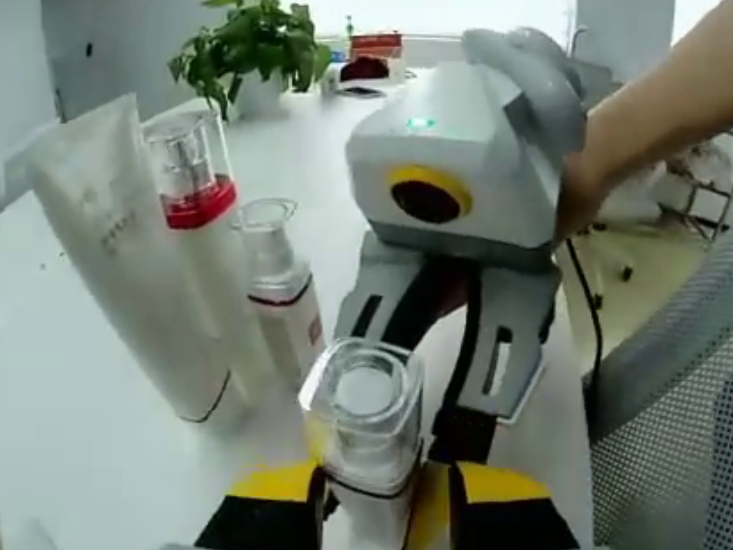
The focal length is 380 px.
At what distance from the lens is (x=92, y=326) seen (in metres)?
0.28

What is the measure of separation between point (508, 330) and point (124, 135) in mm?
169

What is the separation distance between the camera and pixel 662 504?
13.5 centimetres

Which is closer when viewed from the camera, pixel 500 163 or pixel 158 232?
pixel 500 163

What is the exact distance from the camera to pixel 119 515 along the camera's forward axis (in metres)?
0.15

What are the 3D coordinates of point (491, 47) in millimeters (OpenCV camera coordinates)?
(41, -78, 106)

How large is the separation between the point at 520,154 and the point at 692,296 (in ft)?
0.53

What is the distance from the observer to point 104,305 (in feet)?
0.40

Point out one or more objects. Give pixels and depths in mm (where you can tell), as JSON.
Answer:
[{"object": "potted plant", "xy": [246, 45], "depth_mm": 692}, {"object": "white table", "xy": [4, 405]}]

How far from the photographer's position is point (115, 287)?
12.0 cm

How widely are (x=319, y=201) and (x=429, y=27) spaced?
203.2 centimetres

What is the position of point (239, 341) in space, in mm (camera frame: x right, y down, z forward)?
(-75, 38, 210)

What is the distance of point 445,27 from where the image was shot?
1855 mm

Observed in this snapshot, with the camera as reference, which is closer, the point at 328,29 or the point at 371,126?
the point at 371,126

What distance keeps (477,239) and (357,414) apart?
7.8cm

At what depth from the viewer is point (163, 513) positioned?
0.527ft

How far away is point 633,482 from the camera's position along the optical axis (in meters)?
0.16

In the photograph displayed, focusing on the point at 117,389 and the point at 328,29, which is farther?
the point at 328,29
